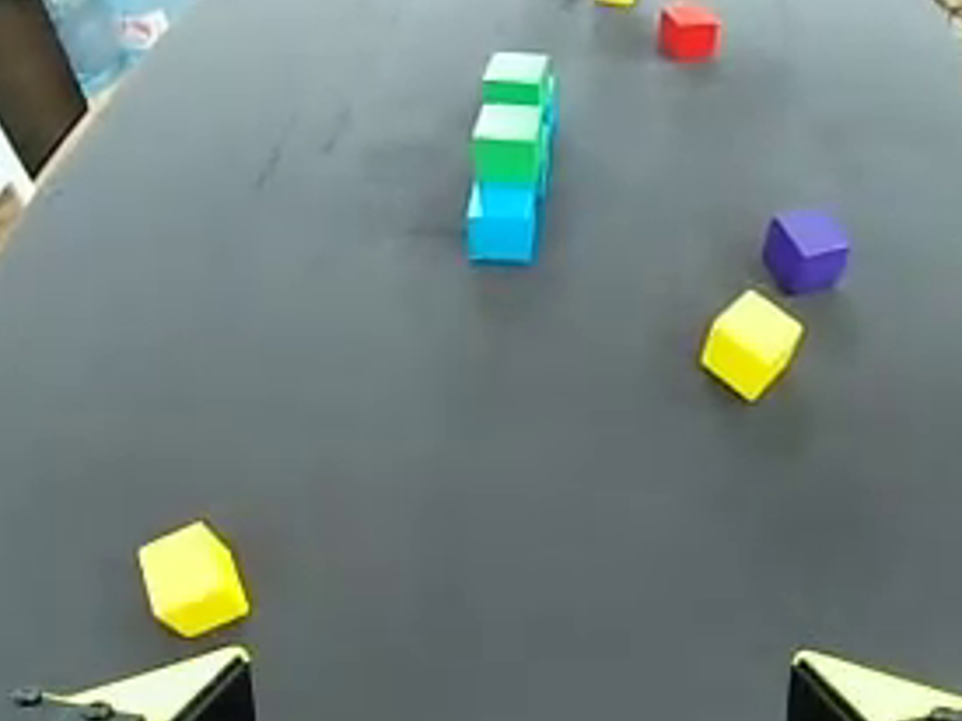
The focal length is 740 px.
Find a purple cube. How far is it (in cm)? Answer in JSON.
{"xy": [806, 246], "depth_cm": 33.2}
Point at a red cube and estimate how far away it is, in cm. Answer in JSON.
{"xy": [687, 26], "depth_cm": 44.7}
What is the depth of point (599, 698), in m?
0.256
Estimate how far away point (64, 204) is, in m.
0.419
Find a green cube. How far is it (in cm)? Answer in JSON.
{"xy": [508, 131], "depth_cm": 33.5}
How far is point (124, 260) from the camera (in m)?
0.386
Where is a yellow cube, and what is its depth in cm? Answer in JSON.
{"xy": [750, 341], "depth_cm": 30.3}
